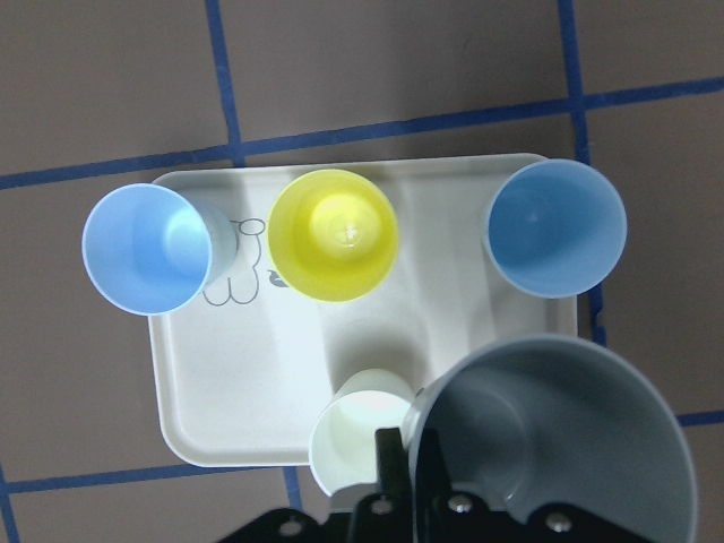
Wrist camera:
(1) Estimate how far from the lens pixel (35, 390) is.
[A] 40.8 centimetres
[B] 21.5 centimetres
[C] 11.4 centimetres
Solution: A
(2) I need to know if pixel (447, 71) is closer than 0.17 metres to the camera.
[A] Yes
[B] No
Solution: B
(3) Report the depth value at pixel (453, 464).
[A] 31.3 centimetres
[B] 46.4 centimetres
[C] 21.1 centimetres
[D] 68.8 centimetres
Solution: C
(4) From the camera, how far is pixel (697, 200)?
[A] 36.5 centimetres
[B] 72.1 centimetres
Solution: A
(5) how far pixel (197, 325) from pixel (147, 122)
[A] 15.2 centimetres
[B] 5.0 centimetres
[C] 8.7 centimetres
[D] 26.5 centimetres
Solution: A
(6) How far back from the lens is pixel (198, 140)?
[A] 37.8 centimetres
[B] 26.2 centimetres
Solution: A
